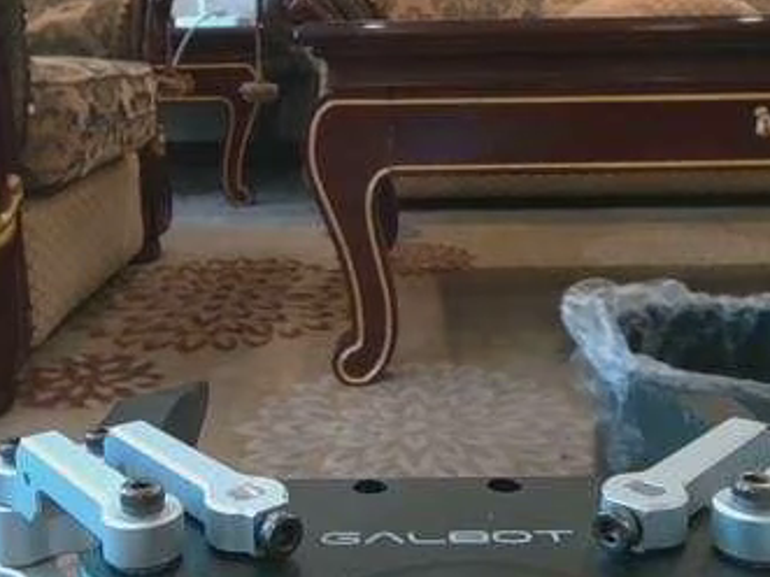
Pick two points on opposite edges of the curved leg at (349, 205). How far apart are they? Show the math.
True span ≈ 39.3 cm
Edges: (341, 111), (364, 382)
Apparent span = √((364 - 341)² + (382 - 111)²) = 272 px
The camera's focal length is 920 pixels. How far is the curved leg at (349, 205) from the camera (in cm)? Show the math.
Depth = focal length × true span / apparent span = 920 × 39.3 / 272 = 132.9 cm
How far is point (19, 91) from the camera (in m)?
1.272
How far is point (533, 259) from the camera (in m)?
2.012
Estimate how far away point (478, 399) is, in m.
1.270
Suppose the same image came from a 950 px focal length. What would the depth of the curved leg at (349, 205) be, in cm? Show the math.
Depth = focal length × true span / apparent span = 950 × 39.3 / 272 = 137.3 cm
